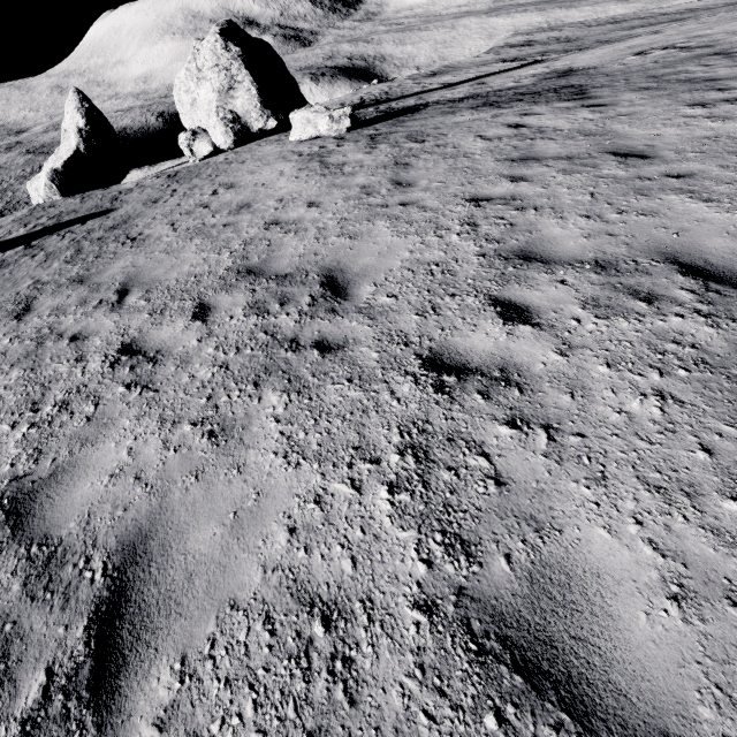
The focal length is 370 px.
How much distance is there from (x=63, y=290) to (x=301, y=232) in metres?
4.79

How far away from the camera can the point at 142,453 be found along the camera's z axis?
11.2 ft

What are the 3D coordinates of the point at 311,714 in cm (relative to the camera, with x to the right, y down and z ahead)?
(-29, 175, 186)

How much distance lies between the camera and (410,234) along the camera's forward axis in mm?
5777

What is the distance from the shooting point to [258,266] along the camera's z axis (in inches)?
240

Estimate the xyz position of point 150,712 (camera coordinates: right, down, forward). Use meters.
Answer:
(-1.18, 1.87, 2.00)

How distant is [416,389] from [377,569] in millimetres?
1528

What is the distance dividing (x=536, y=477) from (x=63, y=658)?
3.22 m

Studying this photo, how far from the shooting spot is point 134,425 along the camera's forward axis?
3727 mm

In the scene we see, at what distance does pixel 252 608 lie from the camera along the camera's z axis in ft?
7.46

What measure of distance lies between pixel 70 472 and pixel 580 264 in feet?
18.7

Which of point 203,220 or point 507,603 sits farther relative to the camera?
point 203,220

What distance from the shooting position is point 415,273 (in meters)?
4.86

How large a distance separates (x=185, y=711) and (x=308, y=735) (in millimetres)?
701

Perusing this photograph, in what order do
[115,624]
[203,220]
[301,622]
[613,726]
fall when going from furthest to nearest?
[203,220], [115,624], [301,622], [613,726]

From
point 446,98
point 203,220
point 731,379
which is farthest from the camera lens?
point 446,98

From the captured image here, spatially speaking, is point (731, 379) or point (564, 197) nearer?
point (731, 379)

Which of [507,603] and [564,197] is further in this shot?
[564,197]

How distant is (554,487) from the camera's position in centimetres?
245

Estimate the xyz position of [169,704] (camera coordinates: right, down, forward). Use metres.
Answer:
(-1.08, 1.83, 2.01)

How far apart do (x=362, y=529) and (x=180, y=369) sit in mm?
3006

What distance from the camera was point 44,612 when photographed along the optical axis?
2.51m

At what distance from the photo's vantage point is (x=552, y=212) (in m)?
5.32
